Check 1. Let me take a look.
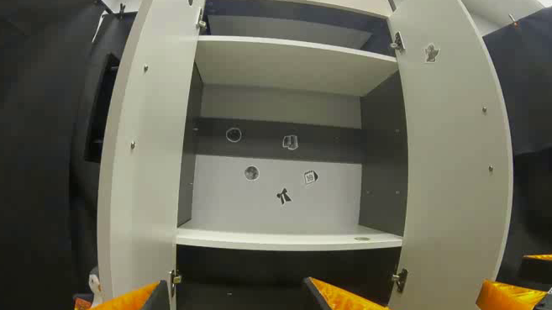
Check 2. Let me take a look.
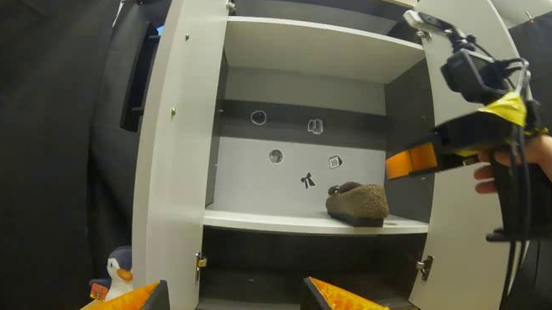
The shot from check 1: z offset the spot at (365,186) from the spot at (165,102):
40.3 cm
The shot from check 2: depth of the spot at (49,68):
52.3 cm
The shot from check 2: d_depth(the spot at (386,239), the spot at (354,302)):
52.8 cm
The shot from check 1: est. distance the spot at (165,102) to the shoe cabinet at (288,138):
46.3 cm
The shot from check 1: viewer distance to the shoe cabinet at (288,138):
76.0 cm
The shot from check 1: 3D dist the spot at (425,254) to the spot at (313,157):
44.5 cm
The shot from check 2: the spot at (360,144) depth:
75.7 cm
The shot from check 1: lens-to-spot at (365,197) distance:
73.3 cm
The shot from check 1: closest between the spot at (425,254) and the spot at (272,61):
The spot at (425,254)
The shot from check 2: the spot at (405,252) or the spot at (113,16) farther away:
The spot at (113,16)
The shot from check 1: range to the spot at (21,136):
48.8 cm
